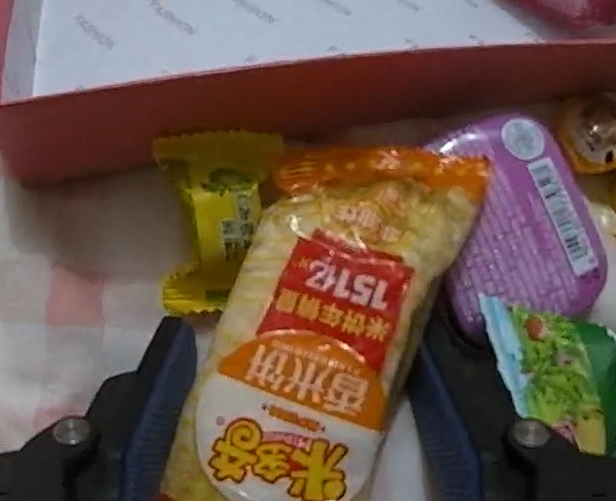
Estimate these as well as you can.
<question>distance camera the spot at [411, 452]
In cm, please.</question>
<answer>11.1 cm</answer>
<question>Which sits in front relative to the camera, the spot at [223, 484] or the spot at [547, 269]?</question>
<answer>The spot at [223, 484]</answer>
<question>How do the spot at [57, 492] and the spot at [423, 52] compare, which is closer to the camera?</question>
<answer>The spot at [57, 492]</answer>
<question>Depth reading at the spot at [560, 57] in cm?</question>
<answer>13.0 cm</answer>
